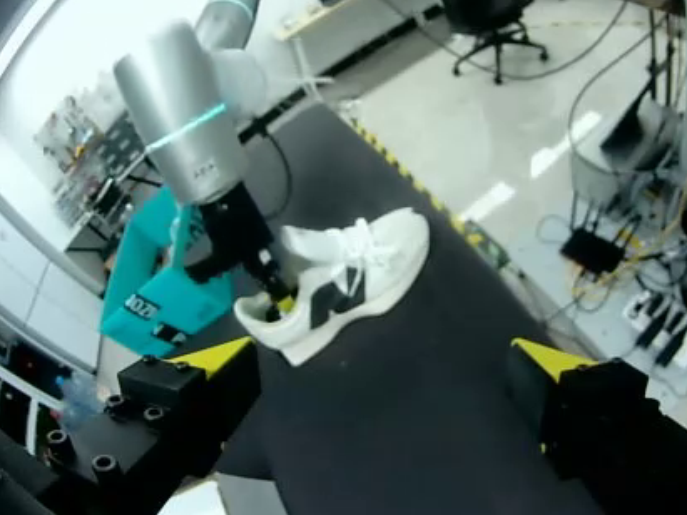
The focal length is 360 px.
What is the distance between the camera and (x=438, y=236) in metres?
0.504

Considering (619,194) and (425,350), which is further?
(619,194)

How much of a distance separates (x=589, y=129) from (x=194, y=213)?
5.432ft

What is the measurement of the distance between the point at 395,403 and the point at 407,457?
0.070 meters

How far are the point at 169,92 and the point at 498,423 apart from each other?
18.41 inches

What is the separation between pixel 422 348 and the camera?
1.389ft

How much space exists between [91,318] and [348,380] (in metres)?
3.500

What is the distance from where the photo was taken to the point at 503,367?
0.353m

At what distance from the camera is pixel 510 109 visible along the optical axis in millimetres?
1647

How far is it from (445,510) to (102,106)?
3.331 m

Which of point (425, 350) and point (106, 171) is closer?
point (425, 350)

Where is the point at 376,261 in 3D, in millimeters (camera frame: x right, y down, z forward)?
(42, 5, 445)

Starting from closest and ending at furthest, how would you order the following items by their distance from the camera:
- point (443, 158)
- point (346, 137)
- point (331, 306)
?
point (331, 306) → point (346, 137) → point (443, 158)

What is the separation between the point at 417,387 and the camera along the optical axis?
39.8 cm

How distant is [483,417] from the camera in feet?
1.097

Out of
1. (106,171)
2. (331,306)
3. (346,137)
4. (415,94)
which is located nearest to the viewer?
(331,306)

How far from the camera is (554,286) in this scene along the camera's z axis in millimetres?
975

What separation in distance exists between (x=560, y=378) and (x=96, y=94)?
3376mm

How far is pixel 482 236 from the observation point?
4.396 feet

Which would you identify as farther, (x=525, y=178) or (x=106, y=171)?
(x=106, y=171)

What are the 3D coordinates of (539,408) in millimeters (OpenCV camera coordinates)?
(51, 43, 79)

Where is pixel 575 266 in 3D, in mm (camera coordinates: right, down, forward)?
(737, 52, 958)

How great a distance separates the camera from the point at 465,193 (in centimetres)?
151.8
